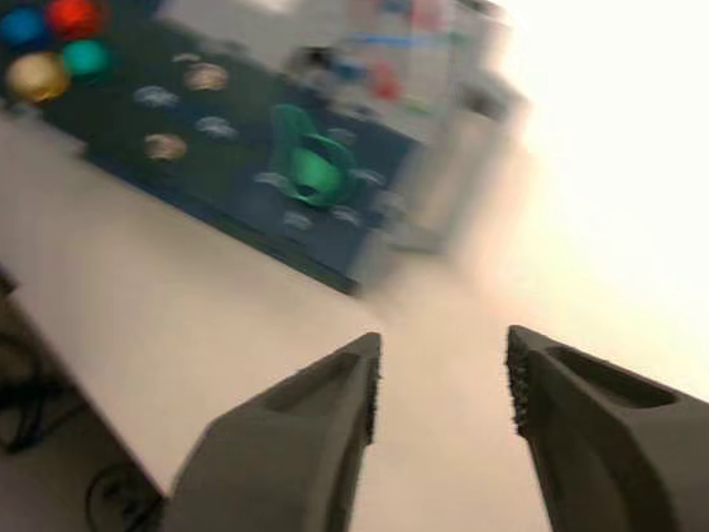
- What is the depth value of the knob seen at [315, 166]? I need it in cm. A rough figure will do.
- It's about 33 centimeters away.
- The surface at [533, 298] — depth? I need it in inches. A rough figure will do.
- 16 inches.
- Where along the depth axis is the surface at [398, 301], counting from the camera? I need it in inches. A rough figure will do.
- Estimated at 17 inches.
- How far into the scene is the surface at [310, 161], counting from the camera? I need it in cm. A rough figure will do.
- Around 33 centimeters.
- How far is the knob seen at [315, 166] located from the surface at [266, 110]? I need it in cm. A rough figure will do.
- I'd say 6 centimeters.
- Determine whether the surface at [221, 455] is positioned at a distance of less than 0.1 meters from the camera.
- yes
